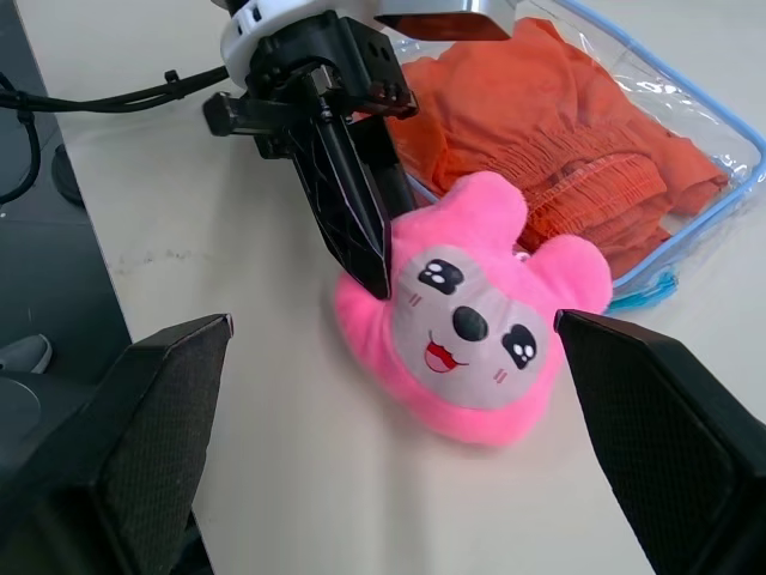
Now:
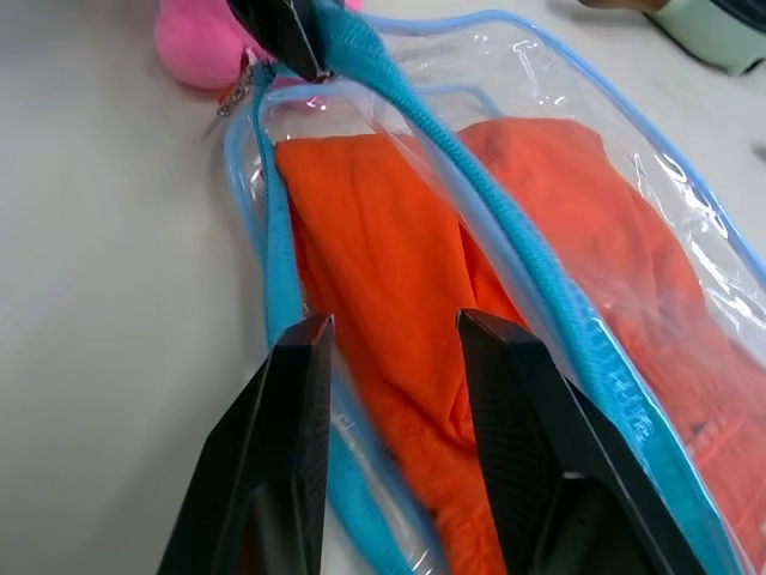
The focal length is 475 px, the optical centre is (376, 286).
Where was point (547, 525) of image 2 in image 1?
on the gripper
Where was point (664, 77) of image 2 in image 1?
out of view
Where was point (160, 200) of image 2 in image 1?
hidden
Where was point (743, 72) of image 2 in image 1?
out of view
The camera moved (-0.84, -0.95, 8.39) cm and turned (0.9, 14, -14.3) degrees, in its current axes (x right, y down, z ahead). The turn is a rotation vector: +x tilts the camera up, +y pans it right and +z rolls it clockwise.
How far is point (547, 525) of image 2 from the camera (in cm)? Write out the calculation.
In image 1: it moves with the camera, so can't triangulate
Estimated depth ≈ 6.2 cm
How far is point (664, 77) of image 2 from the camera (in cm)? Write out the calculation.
In image 1: out of view, so can't triangulate
Estimated depth ≈ 40.5 cm
